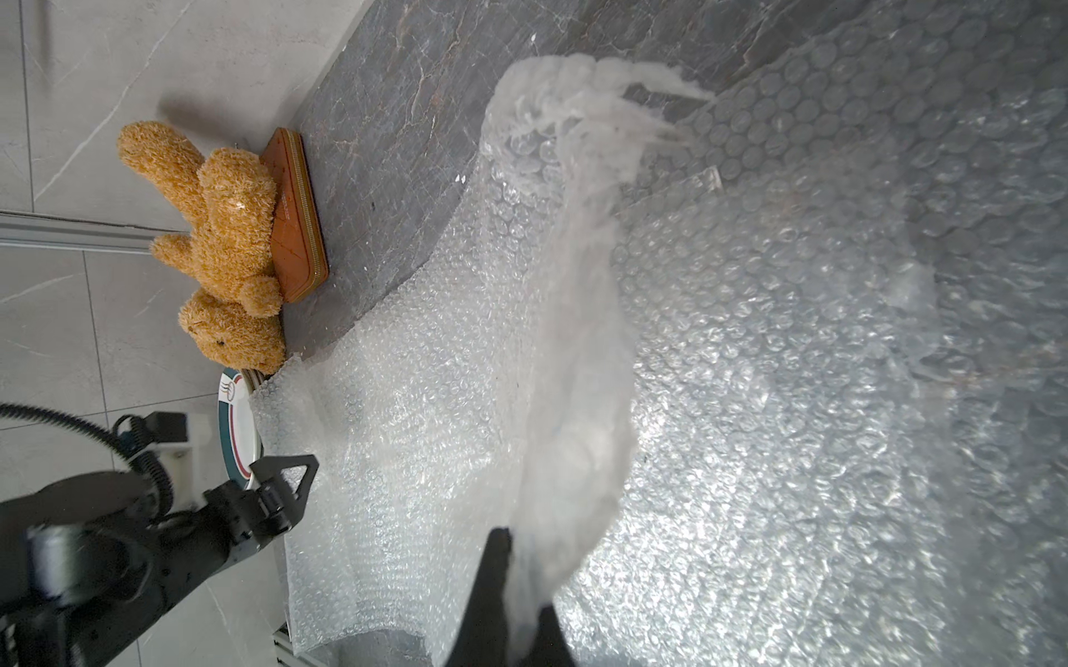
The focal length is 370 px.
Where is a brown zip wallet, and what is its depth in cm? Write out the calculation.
Location: (298, 253)
Edge pixels: (274, 133), (306, 294)
Apparent size = sqrt((306 - 274)**2 + (294 - 133)**2) = 164 px
Physical size ~ 19.7 cm
Distance = focal length * physical size / apparent size = 370 * 19.7 / 164 = 44.4 cm
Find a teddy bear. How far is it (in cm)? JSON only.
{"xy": [220, 190], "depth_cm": 40.2}
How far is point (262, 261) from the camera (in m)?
0.50
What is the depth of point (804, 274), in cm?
18.5
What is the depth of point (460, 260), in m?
0.33
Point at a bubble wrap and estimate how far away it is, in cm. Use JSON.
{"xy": [840, 258], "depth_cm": 17.7}
